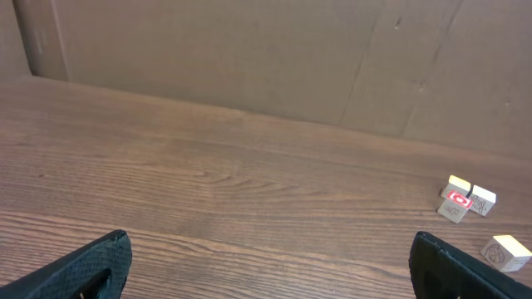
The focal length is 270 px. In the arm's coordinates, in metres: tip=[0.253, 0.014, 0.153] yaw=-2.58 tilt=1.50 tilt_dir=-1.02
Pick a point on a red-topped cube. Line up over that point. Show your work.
Red-topped cube: pixel (456, 203)
Going straight down, the gripper lands: below the picture
Offset right in the picture: about 0.300 m
Offset up in the picture: about 0.228 m
Picture right, in the arm's axes = (cos(yaw), sin(yaw)) = (cos(-2.58), sin(-2.58)) = (-0.846, -0.533)
Picture up, in the arm's axes = (-sin(yaw), cos(yaw)) = (0.533, -0.846)
Move = offset right * picture right + offset up * picture up = 0.300 * (-0.846, -0.533) + 0.228 * (0.533, -0.846) = (-0.132, -0.353) m
Target = tip + move = (0.253, 0.014) + (-0.132, -0.353) = (0.121, -0.339) m
Length of the move = sqrt((-0.132)^2 + (-0.353)^2) = 0.377 m
Lined up already (within 0.02 m)? 0.377 >= 0.02, so no
